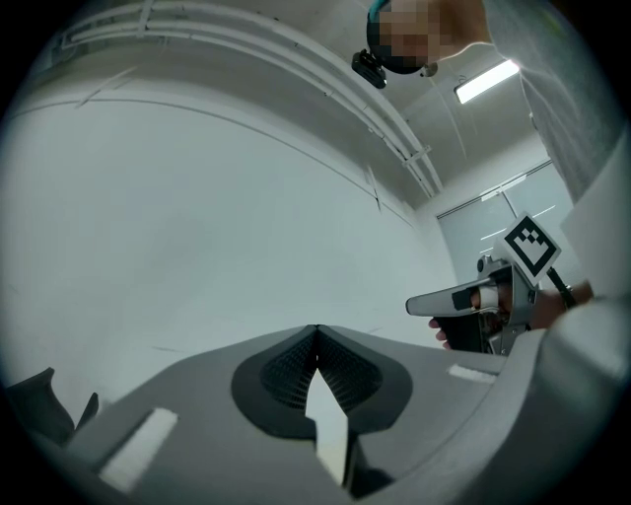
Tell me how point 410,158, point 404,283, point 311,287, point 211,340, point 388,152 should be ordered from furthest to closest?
point 388,152, point 410,158, point 404,283, point 311,287, point 211,340

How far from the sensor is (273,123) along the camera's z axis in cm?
83.6

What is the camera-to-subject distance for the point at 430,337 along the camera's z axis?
1128mm

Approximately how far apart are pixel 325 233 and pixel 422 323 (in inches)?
48.87

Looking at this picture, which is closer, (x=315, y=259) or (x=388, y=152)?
(x=315, y=259)

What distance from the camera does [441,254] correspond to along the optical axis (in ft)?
5.639

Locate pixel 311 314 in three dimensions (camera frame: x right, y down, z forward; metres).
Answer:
(-0.017, 0.250, 0.560)

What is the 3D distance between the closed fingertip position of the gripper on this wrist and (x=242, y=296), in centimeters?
42.2

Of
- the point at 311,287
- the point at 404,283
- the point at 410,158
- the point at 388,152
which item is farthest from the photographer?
the point at 388,152

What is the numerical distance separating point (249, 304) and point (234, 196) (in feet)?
1.352

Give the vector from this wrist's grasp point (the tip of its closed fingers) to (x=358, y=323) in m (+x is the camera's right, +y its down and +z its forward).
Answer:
(0.206, 0.306, 0.573)

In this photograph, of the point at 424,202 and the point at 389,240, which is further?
the point at 424,202

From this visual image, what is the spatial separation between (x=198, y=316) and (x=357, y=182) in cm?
132.3

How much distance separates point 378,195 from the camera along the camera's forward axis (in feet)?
4.401

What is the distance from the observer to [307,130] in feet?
3.509

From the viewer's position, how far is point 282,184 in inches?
27.13

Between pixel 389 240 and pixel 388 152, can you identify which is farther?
pixel 388 152

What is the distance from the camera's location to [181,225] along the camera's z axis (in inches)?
15.23

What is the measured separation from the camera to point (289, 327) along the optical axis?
493 millimetres

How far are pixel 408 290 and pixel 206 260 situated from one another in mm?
1368

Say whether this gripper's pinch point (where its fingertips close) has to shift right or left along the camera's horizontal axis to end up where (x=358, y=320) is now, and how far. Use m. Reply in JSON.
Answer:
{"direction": "right", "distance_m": 0.207}

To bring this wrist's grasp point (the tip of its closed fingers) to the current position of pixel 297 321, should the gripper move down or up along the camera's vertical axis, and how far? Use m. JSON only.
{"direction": "down", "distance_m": 0.207}

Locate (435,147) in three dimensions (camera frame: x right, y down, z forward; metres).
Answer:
(2.008, -1.742, 1.778)

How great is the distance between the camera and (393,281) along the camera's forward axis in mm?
1005

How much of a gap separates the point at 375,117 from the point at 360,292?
1.471 meters

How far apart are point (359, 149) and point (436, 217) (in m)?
1.501

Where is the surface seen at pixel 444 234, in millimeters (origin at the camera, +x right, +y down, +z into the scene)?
(1878, -247, 1764)
